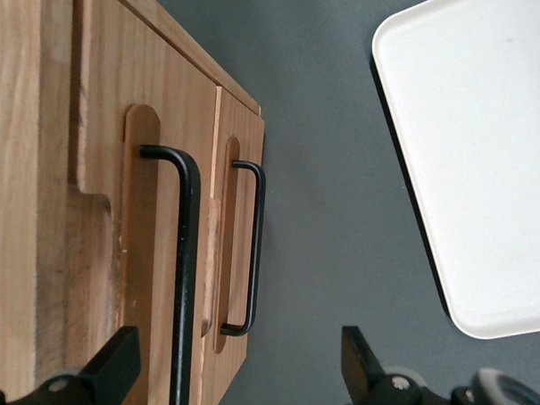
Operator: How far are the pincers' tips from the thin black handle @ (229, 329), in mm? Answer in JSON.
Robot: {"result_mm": 192}
